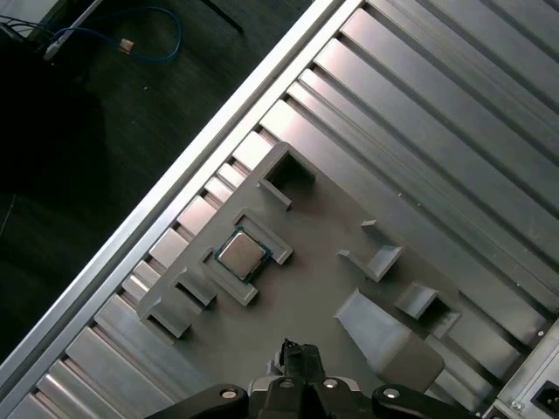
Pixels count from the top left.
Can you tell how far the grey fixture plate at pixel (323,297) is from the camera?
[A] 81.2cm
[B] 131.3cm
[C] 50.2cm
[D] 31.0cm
[D]

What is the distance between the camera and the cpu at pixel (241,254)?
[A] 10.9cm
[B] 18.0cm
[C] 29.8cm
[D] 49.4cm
[C]

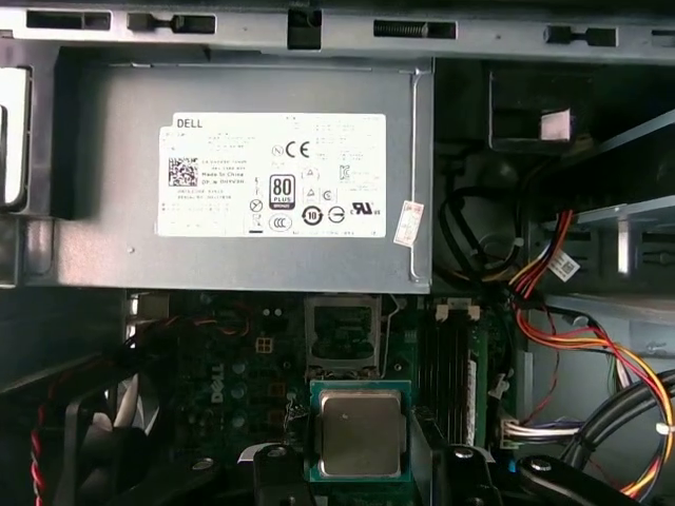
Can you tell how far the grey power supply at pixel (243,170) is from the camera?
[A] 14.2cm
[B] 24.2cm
[A]

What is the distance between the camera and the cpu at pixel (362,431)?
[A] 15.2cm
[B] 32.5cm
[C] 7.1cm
[A]

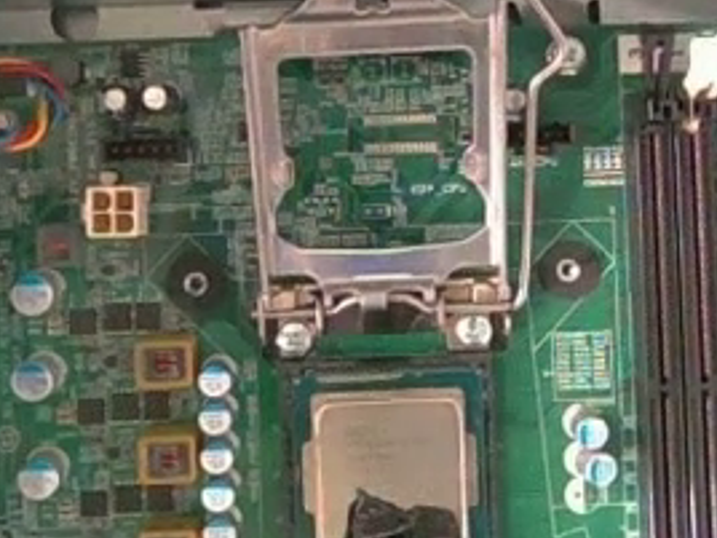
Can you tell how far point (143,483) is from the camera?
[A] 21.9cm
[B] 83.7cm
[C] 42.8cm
[A]

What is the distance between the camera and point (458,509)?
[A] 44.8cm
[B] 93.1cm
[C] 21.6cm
[C]

